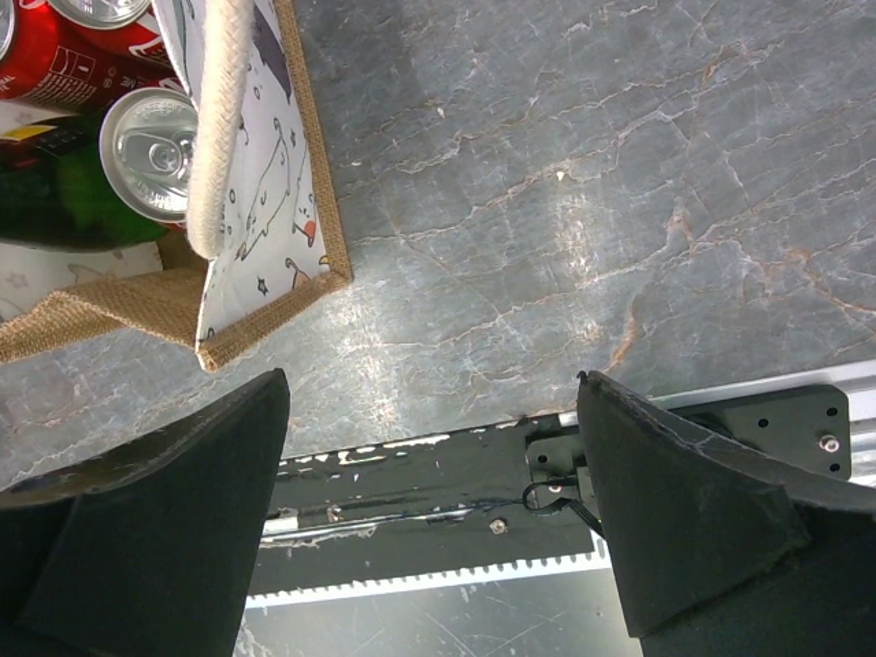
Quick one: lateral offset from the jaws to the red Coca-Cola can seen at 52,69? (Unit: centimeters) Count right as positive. -16.1
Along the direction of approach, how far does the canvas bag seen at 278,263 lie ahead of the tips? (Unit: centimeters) 12.4
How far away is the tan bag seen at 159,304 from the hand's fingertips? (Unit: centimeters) 14.2
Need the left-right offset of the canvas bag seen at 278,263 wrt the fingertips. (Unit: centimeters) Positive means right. -8.2
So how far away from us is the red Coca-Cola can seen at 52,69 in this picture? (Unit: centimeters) 22.4
